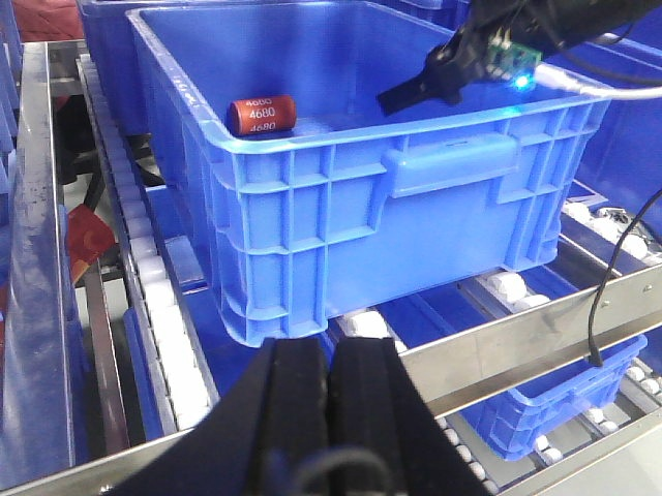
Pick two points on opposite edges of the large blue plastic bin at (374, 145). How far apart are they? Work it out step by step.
True size: about 43.3 cm
Edge pixels: (166, 183), (607, 104)
Size in pixels = sqrt((607 - 166)^2 + (183 - 104)^2) = 448 px
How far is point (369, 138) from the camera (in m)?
0.313
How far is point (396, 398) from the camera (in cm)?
8.7
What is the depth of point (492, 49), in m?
0.432
